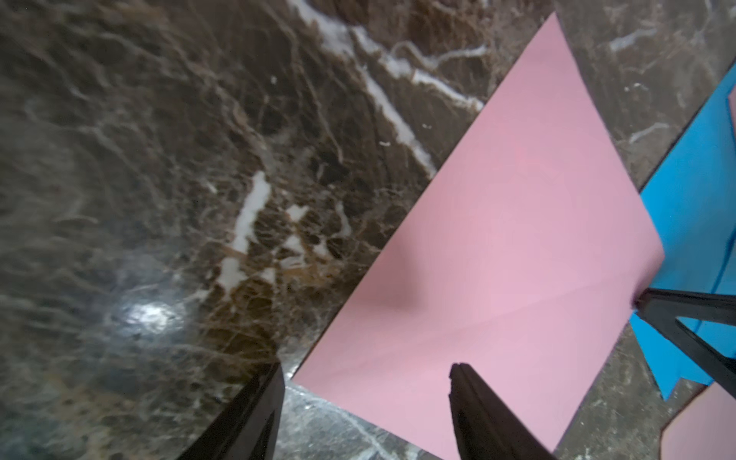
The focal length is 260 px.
Vertical offset of the pink paper at (510,272) w.r.t. gripper axis, end-effector frame. (in centimeters) Just the number. Positive means up.

+0.9

How far away along the pointing direction is the pink paper at (510,272) from the gripper fingertips, in centimeters? Just the number.

4.9

does the gripper need to shift right to line up with the pink paper at (510,272)
(yes/no)

Yes.

